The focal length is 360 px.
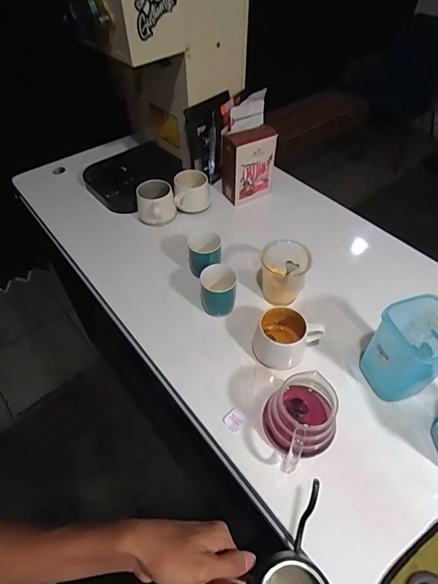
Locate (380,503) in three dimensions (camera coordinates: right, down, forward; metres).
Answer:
(0.214, 0.280, 0.477)

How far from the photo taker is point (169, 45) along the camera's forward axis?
666 millimetres

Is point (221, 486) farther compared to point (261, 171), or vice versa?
point (221, 486)

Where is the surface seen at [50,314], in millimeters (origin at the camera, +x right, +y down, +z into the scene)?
(-705, 95, 1508)

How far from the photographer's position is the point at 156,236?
2.642ft

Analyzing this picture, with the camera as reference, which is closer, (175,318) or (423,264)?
(175,318)

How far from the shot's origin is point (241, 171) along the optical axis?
788 millimetres

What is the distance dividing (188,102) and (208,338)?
0.506 meters

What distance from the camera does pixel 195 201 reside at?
0.817 meters

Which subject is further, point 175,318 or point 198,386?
point 175,318

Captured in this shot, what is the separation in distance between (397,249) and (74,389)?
1.246 m

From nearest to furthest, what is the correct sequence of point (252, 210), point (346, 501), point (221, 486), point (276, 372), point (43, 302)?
point (346, 501) → point (276, 372) → point (252, 210) → point (221, 486) → point (43, 302)

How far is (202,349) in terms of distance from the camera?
24.61 inches

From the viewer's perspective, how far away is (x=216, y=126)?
785mm

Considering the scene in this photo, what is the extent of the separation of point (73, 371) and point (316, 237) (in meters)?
1.088

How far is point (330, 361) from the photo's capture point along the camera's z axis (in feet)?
1.988

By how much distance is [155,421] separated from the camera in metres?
1.432

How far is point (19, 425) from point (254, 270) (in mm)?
1161

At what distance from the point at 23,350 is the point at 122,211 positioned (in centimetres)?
92.6

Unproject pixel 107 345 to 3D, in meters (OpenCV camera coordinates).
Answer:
(-0.451, 0.214, 1.459)

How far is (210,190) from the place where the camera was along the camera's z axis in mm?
822

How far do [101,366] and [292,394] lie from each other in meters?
1.085

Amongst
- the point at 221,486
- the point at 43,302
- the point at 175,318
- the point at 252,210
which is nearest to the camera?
the point at 175,318
